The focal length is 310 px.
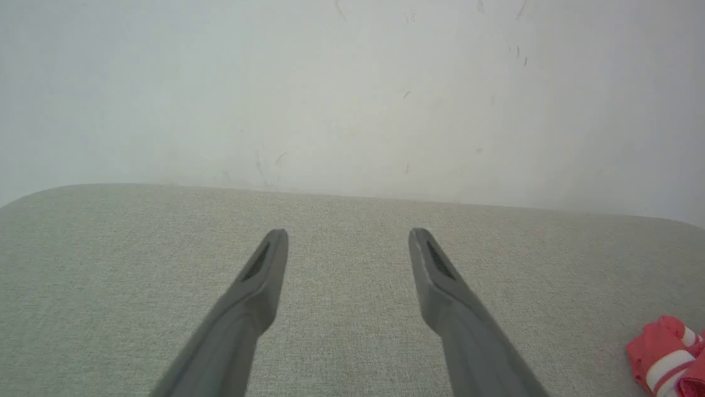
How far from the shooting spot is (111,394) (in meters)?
0.183

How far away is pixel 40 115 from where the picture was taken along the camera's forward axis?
1.643ft

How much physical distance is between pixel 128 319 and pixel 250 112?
0.367 metres

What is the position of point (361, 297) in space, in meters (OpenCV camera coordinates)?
(0.007, 0.083, 0.262)

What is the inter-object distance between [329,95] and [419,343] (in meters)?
0.398

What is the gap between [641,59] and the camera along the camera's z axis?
491 mm

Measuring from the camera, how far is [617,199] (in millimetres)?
640

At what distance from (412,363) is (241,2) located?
48.8 cm

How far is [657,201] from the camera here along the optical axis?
0.647m

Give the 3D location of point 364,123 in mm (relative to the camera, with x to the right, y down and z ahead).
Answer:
(19, -129, 530)

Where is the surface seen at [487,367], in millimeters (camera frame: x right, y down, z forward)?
(26, 33, 61)

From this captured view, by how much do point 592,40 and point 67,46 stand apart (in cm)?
81.4

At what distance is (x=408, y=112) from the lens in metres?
0.523

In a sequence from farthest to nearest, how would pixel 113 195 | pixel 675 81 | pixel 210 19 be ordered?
pixel 675 81 → pixel 210 19 → pixel 113 195

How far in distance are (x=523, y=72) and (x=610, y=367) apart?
439mm

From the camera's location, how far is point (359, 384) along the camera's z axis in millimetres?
200

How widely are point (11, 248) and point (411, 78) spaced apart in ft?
1.723

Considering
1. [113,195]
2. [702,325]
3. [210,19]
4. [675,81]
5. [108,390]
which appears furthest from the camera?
[675,81]

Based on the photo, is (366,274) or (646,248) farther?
(646,248)

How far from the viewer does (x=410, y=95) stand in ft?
1.669

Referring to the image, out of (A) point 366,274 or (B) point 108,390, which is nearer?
(B) point 108,390

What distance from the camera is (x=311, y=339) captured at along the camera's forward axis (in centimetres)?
22.5

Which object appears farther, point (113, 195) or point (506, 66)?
point (506, 66)
